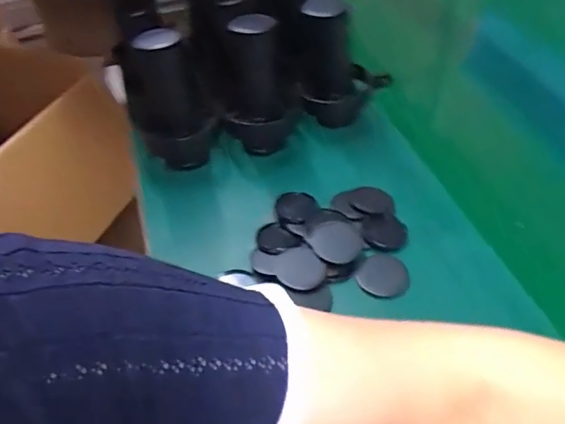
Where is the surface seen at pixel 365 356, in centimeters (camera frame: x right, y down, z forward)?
(4.3, 7.5, 27.1)

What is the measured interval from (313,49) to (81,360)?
0.66 m

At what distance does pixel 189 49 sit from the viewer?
765mm

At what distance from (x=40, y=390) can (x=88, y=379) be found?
15 mm

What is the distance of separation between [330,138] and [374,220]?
17.4 cm

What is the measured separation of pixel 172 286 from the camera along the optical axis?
0.21 m

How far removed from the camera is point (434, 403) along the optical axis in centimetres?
26.7

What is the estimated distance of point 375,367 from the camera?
27.0 centimetres

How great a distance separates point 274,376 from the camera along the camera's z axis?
219mm

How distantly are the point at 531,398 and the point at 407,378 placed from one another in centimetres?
6.5

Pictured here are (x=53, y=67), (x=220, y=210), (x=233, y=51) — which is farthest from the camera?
(x=53, y=67)

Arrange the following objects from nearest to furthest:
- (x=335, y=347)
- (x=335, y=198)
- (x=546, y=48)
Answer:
(x=335, y=347)
(x=335, y=198)
(x=546, y=48)

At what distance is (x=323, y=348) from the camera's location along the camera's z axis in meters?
0.26

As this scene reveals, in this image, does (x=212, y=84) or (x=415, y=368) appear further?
(x=212, y=84)

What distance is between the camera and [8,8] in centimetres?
229.9

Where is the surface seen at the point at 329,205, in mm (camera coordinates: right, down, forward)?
(53, -8, 593)

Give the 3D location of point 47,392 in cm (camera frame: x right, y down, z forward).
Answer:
(-7.7, 5.9, 17.1)

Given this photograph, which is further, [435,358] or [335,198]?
[335,198]

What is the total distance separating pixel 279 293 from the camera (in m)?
0.26

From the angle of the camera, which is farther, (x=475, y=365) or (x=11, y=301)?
(x=475, y=365)

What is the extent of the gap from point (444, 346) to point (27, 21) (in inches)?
98.39

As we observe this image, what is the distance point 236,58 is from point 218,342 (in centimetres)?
62.9

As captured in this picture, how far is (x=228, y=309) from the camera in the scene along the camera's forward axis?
22.1 cm
